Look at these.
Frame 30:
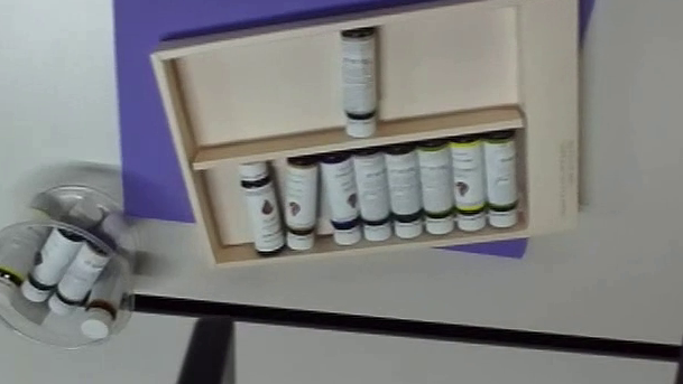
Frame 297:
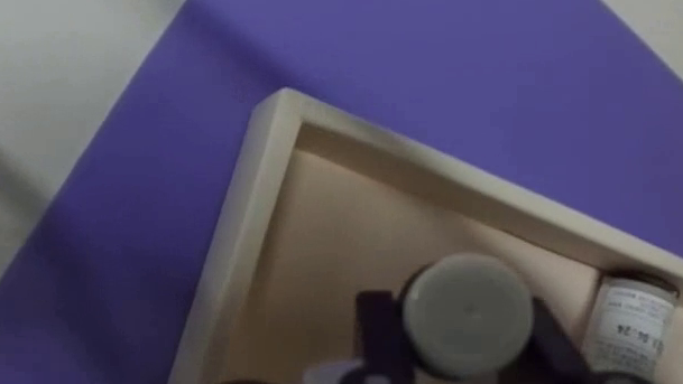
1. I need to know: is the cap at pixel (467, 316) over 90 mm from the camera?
yes
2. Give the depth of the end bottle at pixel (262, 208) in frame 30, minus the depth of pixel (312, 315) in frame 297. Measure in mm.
393 mm
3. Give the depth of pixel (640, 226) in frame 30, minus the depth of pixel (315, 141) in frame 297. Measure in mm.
443 mm
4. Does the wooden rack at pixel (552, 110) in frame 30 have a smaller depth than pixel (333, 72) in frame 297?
no
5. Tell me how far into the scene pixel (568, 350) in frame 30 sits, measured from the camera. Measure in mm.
731 mm
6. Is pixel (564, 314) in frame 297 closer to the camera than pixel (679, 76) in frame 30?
yes
